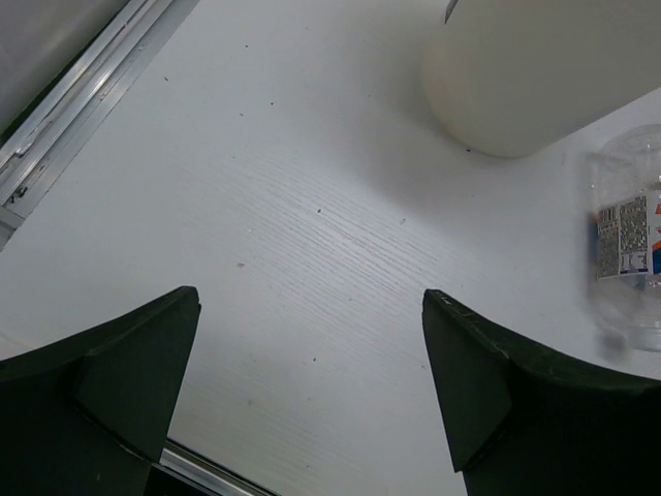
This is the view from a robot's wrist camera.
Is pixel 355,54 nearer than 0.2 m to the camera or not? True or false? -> false
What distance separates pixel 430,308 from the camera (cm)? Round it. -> 14 cm or so.
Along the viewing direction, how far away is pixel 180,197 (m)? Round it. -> 0.32 m.
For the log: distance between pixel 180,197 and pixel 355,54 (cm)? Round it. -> It's about 21 cm.
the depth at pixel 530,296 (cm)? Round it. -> About 36 cm.
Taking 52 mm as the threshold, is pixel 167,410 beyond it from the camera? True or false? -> true
